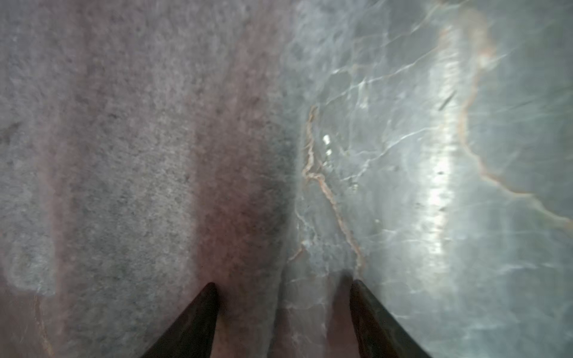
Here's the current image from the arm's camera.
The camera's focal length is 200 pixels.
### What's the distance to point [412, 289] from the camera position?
around 3.6 inches

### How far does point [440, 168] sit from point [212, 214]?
around 4.1 inches

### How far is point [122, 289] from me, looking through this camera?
around 4.0 inches

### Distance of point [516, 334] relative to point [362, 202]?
around 3.1 inches

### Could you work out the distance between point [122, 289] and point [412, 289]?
around 5.6 inches

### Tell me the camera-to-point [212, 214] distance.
around 3.8 inches

